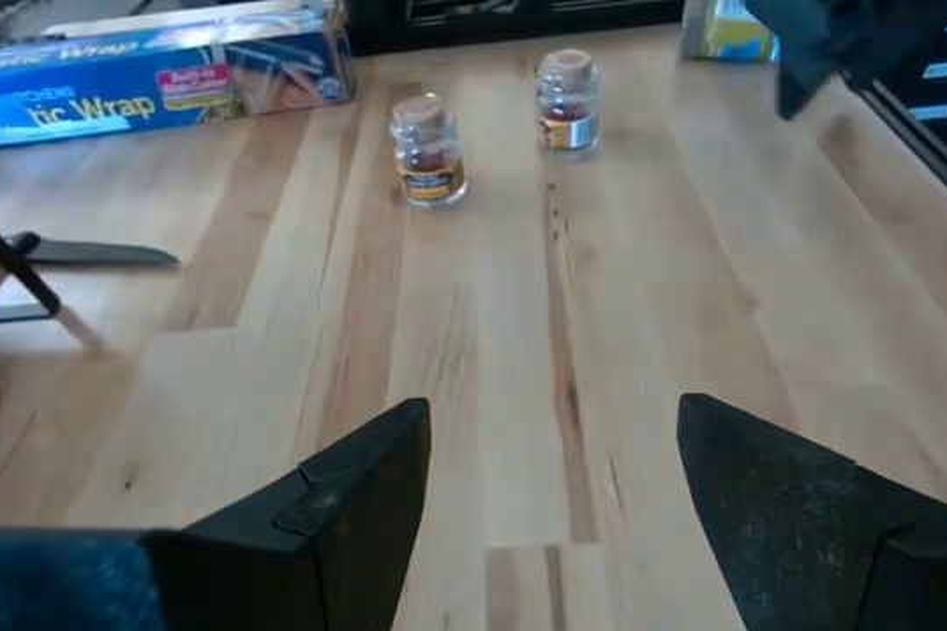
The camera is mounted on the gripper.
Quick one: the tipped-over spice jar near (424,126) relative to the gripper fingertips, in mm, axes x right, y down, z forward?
(-50, -129, 211)
